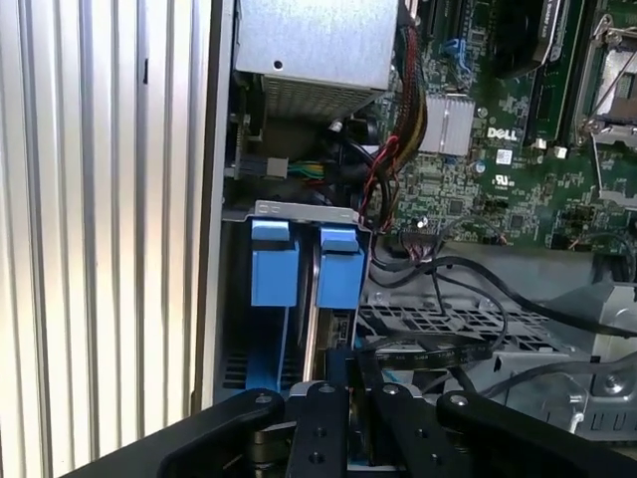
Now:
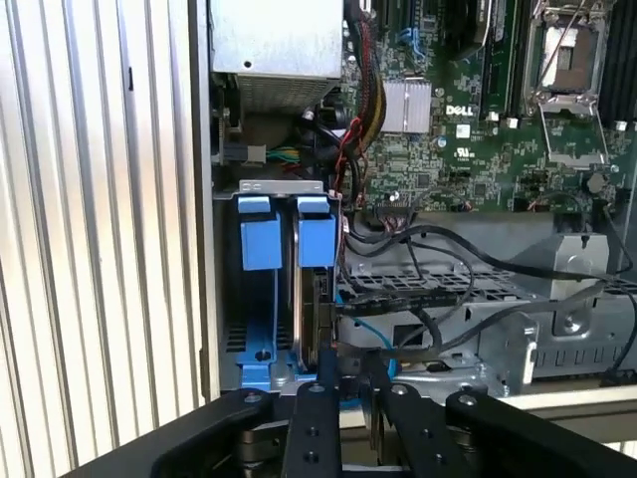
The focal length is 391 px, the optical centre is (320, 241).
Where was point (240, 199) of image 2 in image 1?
[255, 223]
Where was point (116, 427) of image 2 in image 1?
[98, 445]
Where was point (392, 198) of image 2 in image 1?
[420, 224]
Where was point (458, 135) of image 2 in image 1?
[498, 161]
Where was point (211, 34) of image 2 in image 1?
[237, 25]
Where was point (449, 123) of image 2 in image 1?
[489, 147]
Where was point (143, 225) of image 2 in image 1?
[146, 230]
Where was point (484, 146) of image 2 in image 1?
[525, 175]
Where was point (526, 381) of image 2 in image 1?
hidden
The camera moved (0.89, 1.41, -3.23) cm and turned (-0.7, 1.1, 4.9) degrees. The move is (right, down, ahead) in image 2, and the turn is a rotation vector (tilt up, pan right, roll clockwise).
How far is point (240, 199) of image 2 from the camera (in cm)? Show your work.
Same point in image 1: (255, 223)
Lens distortion: small
Without the rotation = (255, 223) rotated by (0.7, -1.1, -4.9) degrees = (246, 224)
Shift in y = 224 - 199 = 25 px
Pixels from centre = 224 - 241 = -17 px
Depth = (focal length * move down - pixels from centre * move ahead) / shift = (391 * 1.41 - (-17) * (-3.23)) / 25 = (551.31 - 54.91) / 25 = 496.4 / 25 = 19.9 cm
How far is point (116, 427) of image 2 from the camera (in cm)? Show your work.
Same point in image 1: (98, 445)
Lens distortion: small
Without the rotation = (98, 445) rotated by (0.7, -1.1, -4.9) degrees = (108, 460)
Shift in y = 460 - 427 = 33 px
Pixels from centre = 460 - 241 = 219 px
Depth = (focal length * move down - pixels from centre * move ahead) / shift = (391 * 1.41 - 219 * (-3.23)) / 33 = (551.31 - (-707.37)) / 33 = 1258.68 / 33 = 38.1 cm
